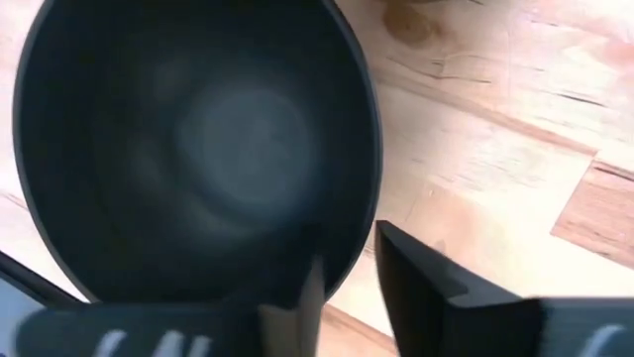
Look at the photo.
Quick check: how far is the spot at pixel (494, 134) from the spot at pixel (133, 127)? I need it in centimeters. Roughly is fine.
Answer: 18
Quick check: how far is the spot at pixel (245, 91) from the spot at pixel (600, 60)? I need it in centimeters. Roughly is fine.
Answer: 17
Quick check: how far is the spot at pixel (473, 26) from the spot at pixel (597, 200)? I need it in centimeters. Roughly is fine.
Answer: 10
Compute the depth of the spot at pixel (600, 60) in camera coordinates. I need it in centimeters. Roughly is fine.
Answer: 14
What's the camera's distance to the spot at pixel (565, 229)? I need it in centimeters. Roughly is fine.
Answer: 15
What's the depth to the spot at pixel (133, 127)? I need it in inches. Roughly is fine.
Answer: 6
